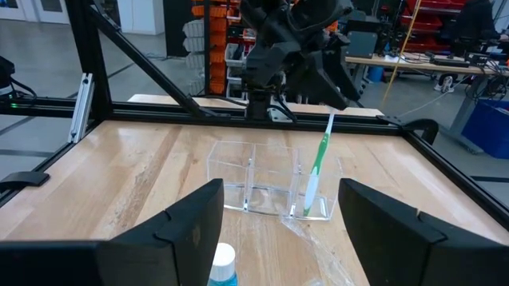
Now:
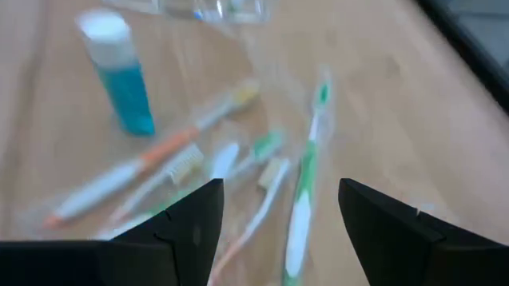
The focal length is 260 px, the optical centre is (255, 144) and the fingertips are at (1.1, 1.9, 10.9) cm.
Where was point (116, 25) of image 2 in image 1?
[230, 253]
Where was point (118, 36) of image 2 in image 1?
[229, 261]
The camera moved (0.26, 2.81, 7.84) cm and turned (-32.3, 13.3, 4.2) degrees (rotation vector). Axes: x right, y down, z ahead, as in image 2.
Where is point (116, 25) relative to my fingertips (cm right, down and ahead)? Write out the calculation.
Match in image 1: (230, 253)
Lens distortion: small
Corrected for the turn = (230, 253) rotated by (32.3, -13.3, -4.2) degrees = (172, 105)
Disparity in y = 105 - 25 = 80 px
Pixels from centre = 105 - 144 = -39 px
Depth = (focal length × move down - pixels from centre × move ahead) / disparity = (260 × 2.81 - (-39) × 7.84) / 80 = (730.6 - (-305.76)) / 80 = 1036.36 / 80 = 13.0 cm
Right of the camera ≈ -7.1 cm
Down from the camera ≈ -6.0 cm
From the fingertips = (right, down, depth) - fingertips = (-7.1, -6.0, 13.0) - (1.1, 1.9, 10.9) = (-8.2, -7.9, 2.1) cm
Would the fingertips close on that exact spot? no
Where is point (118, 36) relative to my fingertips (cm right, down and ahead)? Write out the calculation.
Match in image 1: (229, 261)
Lens distortion: small
Corrected for the turn = (229, 261) rotated by (32.3, -13.3, -4.2) degrees = (172, 112)
Disparity in y = 112 - 36 = 76 px
Pixels from centre = 112 - 144 = -32 px
Depth = (focal length × move down - pixels from centre × move ahead) / disparity = (260 × 2.81 - (-32) × 7.84) / 76 = (730.6 - (-250.88)) / 76 = 981.48 / 76 = 12.9 cm
Right of the camera = (x - centre x) × depth / focal length = (118 - 255) × 12.9 / 260 = -6.8 cm
Down from the camera = (y - centre y) × depth / focal length = (36 - 144) × 12.9 / 260 = -5.4 cm
From the fingertips = (right, down, depth) - fingertips = (-6.8, -5.4, 12.9) - (1.1, 1.9, 10.9) = (-7.9, -7.3, 2.0) cm
Would the fingertips close on that exact spot? no
